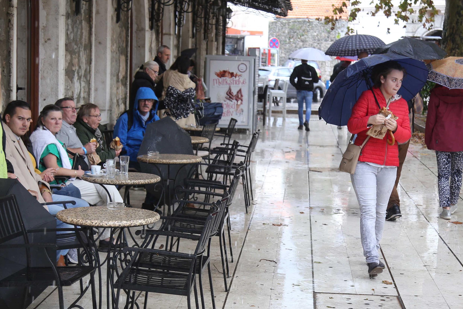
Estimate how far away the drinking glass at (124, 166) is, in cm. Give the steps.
Edges: (123, 155), (123, 179)
Physical size ~ 17.6 cm
Size in the image = 179 - 155 = 24 px
Focal length ~ 730 px
Distance = focal length * physical size / size in the image = 730 * 17.6 / 24 = 535.3 cm
